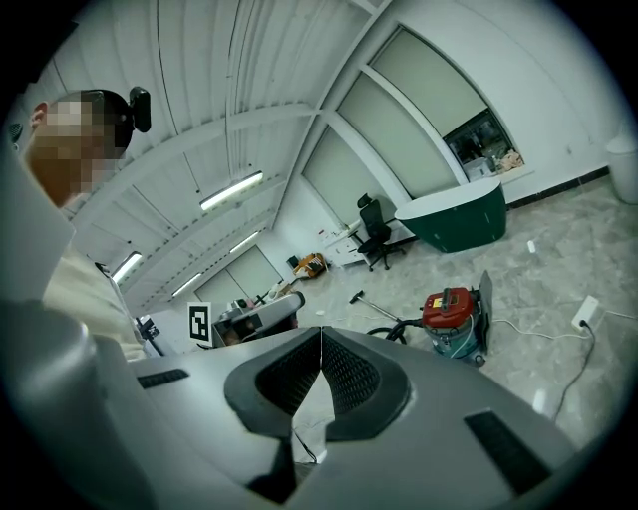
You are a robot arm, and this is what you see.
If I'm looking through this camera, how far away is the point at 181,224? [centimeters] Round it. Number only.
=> 223
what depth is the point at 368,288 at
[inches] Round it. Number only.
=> 86
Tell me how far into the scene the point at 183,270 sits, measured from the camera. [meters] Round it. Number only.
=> 3.70
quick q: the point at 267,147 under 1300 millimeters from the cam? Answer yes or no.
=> No.
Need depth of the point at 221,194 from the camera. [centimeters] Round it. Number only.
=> 204
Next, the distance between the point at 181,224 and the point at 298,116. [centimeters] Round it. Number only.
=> 277
